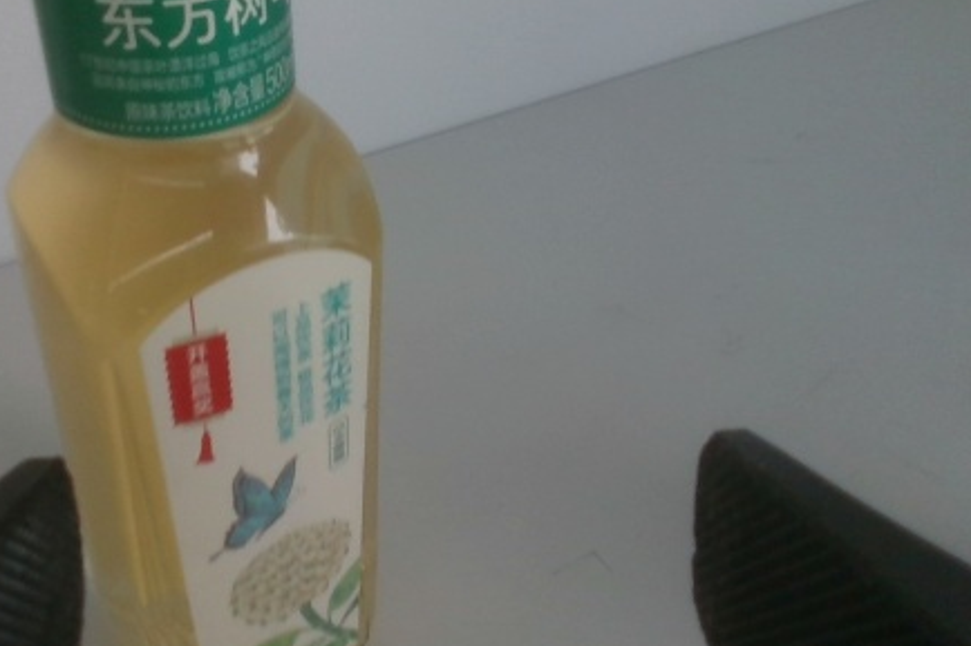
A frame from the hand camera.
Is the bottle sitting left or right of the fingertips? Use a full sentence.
Horizontally, the bottle is offset from the gripper to the left.
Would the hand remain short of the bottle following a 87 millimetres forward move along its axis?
No
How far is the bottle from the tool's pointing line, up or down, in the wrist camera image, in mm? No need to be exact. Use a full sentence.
The TCP, moving up or down in the tool frame to center on the bottle, needs to go 22 millimetres up.
